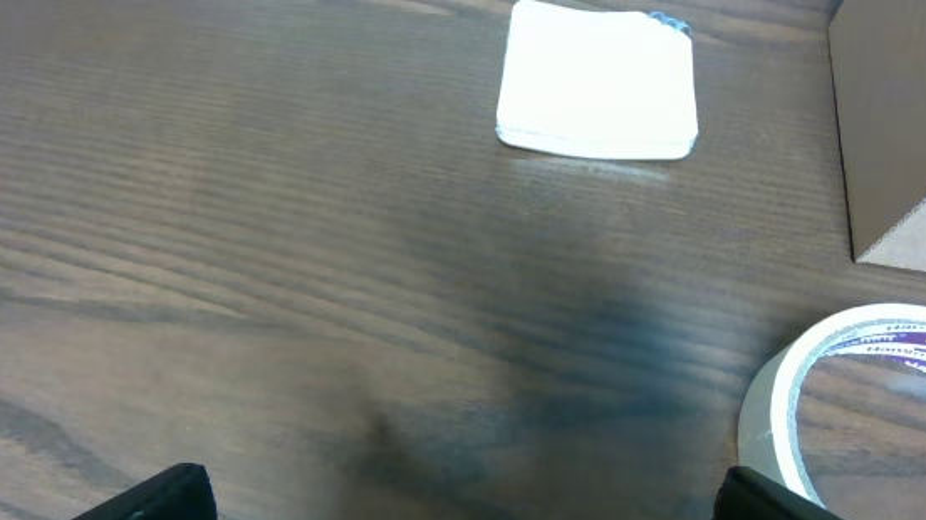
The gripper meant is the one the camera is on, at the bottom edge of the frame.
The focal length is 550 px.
Do you know how far the fingertips are from the box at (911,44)? Reply in plain English.
Answer: I'd put it at 22.5 centimeters.
quick check: the white tape roll left or right of the tool tip
Reply in plain English.
Answer: Right, I think.
Along the tool's pointing axis, how far past the tip is the white tape roll? Reply in plain English.
Answer: Approx. 7.3 centimeters.
